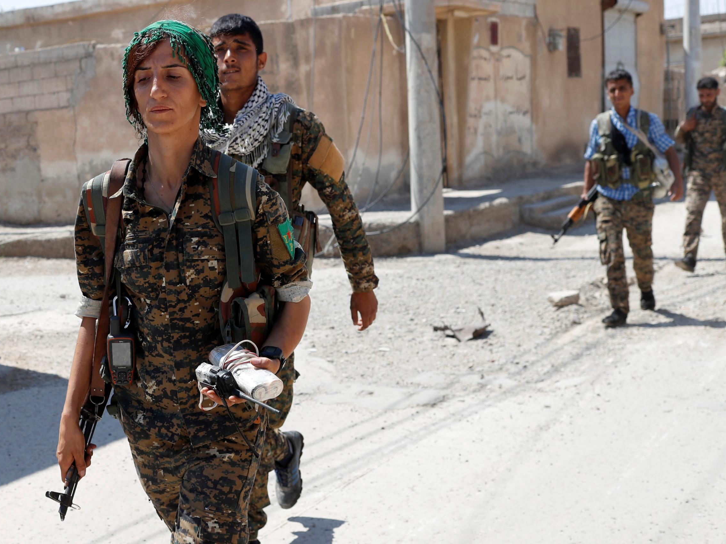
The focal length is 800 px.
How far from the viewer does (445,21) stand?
39.7ft

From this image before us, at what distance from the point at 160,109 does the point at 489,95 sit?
37.0 feet

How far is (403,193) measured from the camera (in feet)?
38.2

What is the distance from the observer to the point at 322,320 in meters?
6.64

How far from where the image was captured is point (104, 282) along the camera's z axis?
2082 millimetres

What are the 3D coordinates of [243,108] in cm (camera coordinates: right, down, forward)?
(-46, -64, 311)

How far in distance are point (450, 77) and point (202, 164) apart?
35.3 ft

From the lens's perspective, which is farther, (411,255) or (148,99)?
(411,255)

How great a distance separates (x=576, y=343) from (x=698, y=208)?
3203 mm

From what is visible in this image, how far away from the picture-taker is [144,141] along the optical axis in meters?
2.18

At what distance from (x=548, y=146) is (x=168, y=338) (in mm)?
12996

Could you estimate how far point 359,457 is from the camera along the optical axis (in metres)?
3.80

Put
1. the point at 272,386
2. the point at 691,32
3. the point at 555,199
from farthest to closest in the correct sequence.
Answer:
the point at 691,32 → the point at 555,199 → the point at 272,386

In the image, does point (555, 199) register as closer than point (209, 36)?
No

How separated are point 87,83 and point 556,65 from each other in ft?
26.0

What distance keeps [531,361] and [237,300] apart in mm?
3748

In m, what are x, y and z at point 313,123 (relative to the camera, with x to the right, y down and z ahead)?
(-0.19, -0.58, 3.10)

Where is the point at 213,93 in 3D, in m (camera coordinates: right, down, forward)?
(-0.38, -0.46, 2.06)

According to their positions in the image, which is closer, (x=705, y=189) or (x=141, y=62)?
(x=141, y=62)

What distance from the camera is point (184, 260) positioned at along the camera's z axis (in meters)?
1.93

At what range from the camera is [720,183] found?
807cm

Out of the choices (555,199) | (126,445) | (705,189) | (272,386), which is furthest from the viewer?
(555,199)

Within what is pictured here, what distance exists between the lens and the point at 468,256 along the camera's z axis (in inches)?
372
